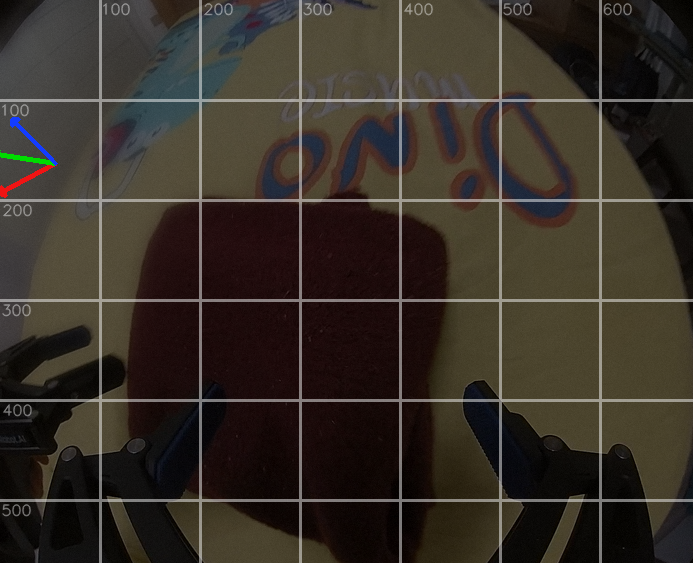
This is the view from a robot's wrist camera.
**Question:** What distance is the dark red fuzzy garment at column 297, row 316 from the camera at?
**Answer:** 18 cm.

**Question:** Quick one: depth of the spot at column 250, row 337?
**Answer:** 18 cm.

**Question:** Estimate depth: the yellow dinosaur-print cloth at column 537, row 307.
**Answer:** 20 cm.

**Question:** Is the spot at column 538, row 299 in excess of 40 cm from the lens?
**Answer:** No.

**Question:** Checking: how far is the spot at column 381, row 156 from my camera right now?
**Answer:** 27 cm.

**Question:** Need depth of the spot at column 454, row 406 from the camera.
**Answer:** 19 cm.

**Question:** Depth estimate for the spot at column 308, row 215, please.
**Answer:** 20 cm.

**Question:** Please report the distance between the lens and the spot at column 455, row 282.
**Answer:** 21 cm.

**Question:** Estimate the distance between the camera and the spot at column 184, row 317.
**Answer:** 19 cm.

